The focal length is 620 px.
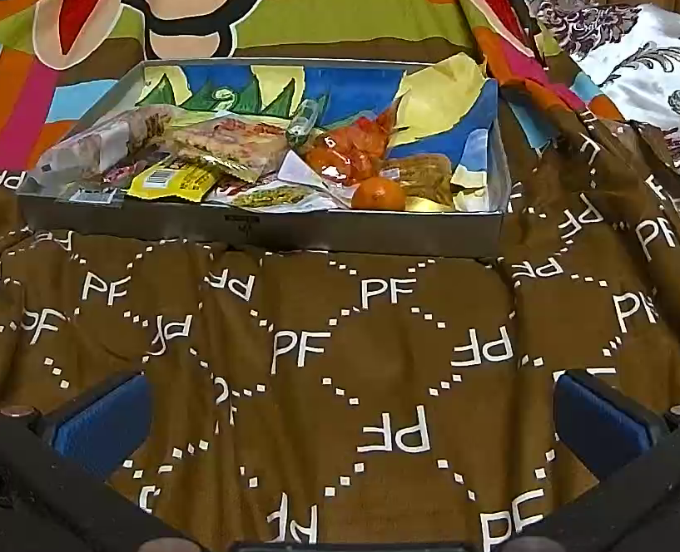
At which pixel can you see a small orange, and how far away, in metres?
(379, 193), 0.386 metres

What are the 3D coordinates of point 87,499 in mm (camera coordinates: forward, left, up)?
(67, 30, -27)

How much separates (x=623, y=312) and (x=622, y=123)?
0.647 ft

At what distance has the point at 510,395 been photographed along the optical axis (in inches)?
11.22

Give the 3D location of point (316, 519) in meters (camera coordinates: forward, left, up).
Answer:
(0.245, 0.010, -0.101)

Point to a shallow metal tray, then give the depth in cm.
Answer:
(260, 231), 39.8 cm

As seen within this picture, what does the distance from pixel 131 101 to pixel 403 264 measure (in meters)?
0.354

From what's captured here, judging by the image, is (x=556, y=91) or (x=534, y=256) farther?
(x=556, y=91)

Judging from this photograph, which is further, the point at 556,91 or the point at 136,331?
the point at 556,91

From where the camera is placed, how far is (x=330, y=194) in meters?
0.411

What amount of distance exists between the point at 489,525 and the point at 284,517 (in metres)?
0.084

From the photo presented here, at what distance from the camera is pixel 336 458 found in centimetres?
26.7

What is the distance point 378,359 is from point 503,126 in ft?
0.926

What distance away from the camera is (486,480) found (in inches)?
9.85

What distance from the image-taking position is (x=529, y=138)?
1.628 feet

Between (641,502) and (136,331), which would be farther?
(136,331)

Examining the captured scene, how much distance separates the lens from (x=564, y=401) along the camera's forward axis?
118 mm

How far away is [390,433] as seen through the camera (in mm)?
276

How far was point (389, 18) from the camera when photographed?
64.0cm
